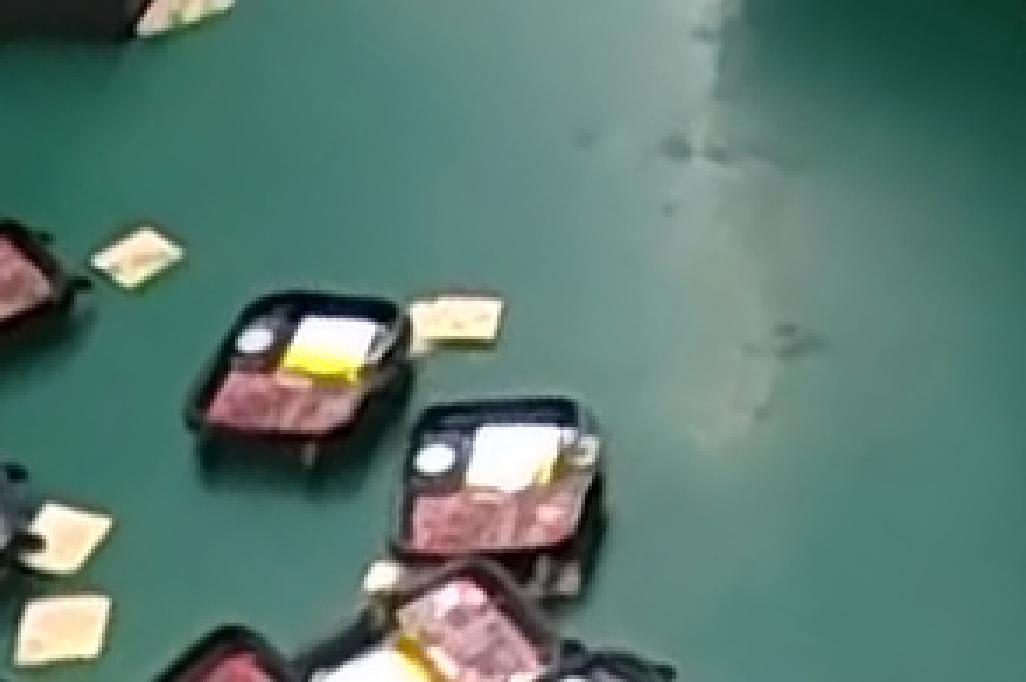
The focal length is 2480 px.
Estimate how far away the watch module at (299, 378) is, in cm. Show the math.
Opposite edges: (204, 370), (408, 368)
Real size ~ 4.2 cm
Apparent size = sqrt((408 - 204)**2 + (370 - 368)**2) = 204 px
Distance from the camera = focal length * real size / apparent size = 2480 * 4.2 / 204 = 51.1 cm
